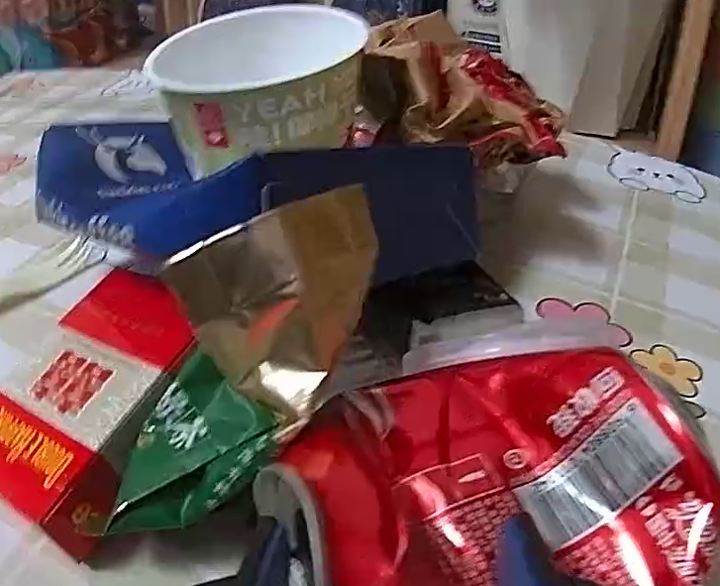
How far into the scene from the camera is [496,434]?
0.456ft

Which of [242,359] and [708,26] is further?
[708,26]

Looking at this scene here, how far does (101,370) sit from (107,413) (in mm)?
18

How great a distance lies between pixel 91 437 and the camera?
149 millimetres

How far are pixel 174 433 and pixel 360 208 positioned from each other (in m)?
0.071

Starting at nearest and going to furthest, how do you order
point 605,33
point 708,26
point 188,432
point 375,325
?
point 188,432
point 375,325
point 708,26
point 605,33

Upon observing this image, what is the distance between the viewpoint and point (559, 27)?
454 millimetres

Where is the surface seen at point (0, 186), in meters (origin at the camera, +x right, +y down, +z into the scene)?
(-0.249, -0.082, 0.368)

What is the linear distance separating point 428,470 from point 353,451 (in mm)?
17

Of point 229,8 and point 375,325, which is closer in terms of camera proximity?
point 375,325

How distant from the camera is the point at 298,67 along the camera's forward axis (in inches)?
9.49

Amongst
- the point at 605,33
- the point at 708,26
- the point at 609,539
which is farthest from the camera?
the point at 605,33

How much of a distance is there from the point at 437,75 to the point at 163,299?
0.151 meters

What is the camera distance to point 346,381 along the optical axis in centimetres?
19.7

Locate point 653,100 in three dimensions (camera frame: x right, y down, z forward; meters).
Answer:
(0.266, -0.187, 0.503)

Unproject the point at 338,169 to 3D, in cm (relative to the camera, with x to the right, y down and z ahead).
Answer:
(-0.6, -3.5, 16.9)

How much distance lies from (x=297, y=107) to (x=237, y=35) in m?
0.069

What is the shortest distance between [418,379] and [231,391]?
0.046 metres

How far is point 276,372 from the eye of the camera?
12.9 cm

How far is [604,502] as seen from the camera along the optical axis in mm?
125

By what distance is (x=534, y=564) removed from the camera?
0.090 metres

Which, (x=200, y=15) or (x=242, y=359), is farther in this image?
(x=200, y=15)

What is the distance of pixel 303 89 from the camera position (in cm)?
20.2
